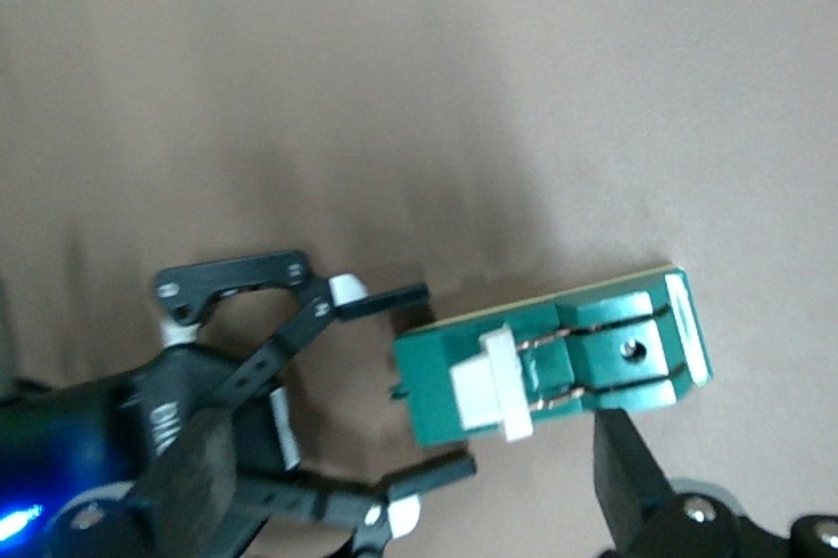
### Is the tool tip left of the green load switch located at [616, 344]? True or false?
true

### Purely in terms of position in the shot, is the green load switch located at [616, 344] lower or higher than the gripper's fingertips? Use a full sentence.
The green load switch located at [616, 344] is higher in the shot.

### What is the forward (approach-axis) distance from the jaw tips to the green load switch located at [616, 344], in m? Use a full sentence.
The green load switch located at [616, 344] lies ahead of the gripper tips, along the gripper axis, by 0.054 meters.

